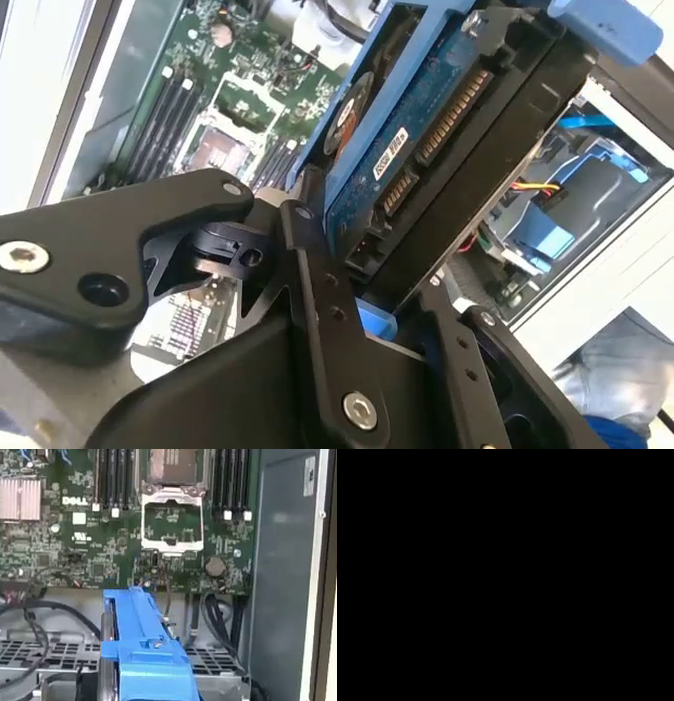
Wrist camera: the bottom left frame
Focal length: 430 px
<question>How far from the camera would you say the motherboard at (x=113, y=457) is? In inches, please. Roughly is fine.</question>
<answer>17 in</answer>
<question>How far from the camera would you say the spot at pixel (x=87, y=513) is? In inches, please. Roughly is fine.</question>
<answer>17 in</answer>
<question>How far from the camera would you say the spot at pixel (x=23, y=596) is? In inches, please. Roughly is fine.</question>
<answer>17 in</answer>
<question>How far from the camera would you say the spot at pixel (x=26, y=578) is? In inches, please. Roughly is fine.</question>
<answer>17 in</answer>
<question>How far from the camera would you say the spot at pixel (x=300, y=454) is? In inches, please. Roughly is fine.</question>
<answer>15 in</answer>
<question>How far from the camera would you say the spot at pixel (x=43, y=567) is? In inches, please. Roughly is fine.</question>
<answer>18 in</answer>
